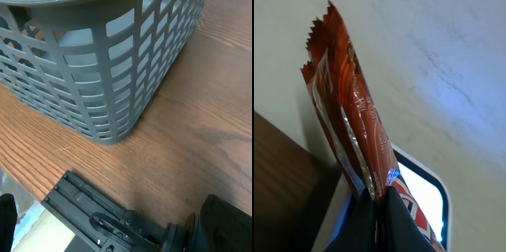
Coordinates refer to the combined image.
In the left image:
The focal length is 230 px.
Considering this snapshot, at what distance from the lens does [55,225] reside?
30.7 cm

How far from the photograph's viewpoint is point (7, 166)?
361mm

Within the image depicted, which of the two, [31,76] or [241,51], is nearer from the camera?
[31,76]

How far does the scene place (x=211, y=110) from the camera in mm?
396

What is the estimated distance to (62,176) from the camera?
34.8 centimetres

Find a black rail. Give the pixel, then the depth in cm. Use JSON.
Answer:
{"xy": [112, 217], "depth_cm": 30.0}

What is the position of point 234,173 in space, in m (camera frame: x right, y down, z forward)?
(0.154, 0.069, 0.339)

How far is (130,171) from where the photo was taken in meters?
0.348

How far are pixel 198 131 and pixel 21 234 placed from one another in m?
0.307

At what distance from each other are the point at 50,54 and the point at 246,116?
33.2cm

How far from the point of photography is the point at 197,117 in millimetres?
389

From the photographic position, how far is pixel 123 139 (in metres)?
0.374

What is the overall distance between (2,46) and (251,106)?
14.93 inches

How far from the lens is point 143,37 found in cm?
19.6

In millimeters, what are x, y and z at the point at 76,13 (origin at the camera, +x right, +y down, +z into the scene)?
(-31, -70, 138)

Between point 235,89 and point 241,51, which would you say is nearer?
point 235,89

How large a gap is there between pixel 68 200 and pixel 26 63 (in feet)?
0.646

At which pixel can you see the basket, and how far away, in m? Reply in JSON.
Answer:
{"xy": [90, 63], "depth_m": 0.185}

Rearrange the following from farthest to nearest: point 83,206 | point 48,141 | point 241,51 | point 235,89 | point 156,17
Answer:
point 241,51
point 235,89
point 48,141
point 83,206
point 156,17
